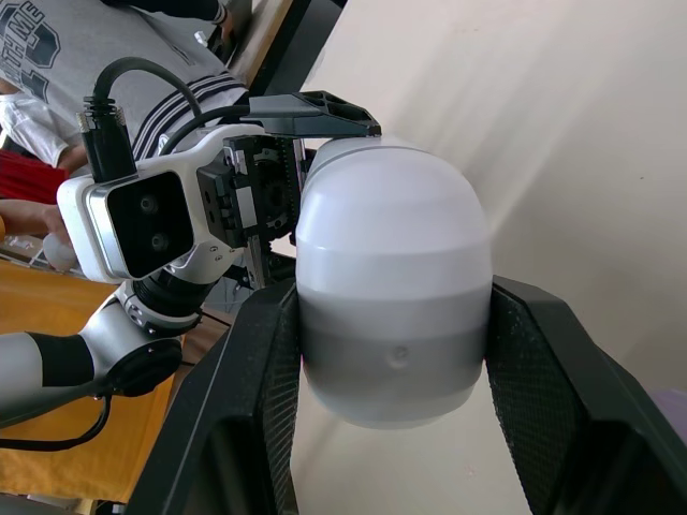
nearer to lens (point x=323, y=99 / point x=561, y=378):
Point x=561, y=378.
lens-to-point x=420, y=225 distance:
8.0 cm.
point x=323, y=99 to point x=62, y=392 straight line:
32.2 cm.
